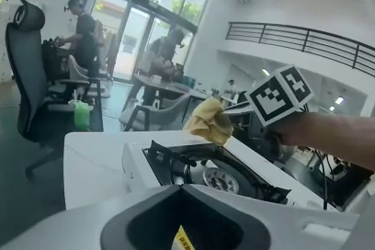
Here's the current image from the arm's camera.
<question>Does a 72 millimeters opening suffice to grasp the cloth near <210, 119> across its width? Reply YES or NO.</question>
<answer>NO</answer>
<question>I want to know how far the cloth near <210, 119> is from the stove near <206, 171>. Tell me briefly.</question>
<answer>It's about 128 millimeters.</answer>
<question>The cloth near <210, 119> — depth? Tell me briefly.</question>
<answer>The cloth near <210, 119> sits about 329 millimeters away.</answer>
